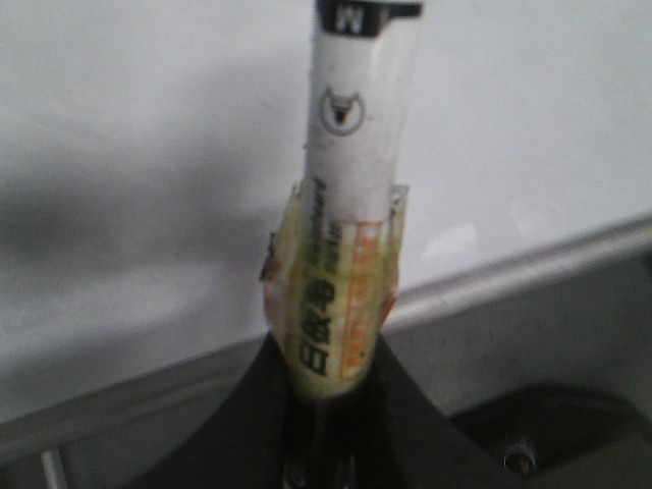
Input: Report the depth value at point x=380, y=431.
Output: approx. 7.7 cm
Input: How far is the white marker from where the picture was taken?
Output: approx. 7.6 cm
